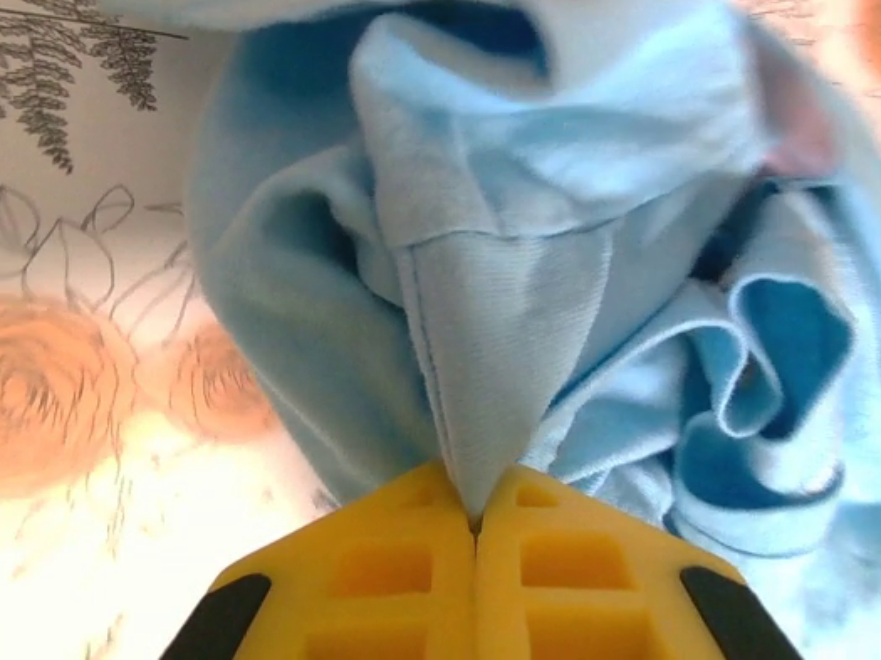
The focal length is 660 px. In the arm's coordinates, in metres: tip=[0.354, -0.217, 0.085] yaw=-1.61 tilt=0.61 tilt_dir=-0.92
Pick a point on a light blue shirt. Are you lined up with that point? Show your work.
Light blue shirt: at (675, 299)
Going straight down, the gripper lands at: (334, 386)
Gap right in the image: about 0.060 m
Gap up in the image: about 0.021 m
Image right, in the arm's axes = (cos(yaw), sin(yaw)) = (cos(-1.61), sin(-1.61)) = (-0.039, -0.999)
Image up, in the arm's axes = (-sin(yaw), cos(yaw)) = (0.999, -0.039)
Move = gap right * image right + gap up * image up = 0.060 * (-0.039, -0.999) + 0.021 * (0.999, -0.039) = (0.019, -0.061) m
Goal = tip + move = (0.354, -0.217) + (0.019, -0.061) = (0.373, -0.278) m
Length of the move = sqrt(0.019^2 + (-0.061)^2) = 0.064 m
Lined up (within 0.02 m)? 0.064 >= 0.02, so no
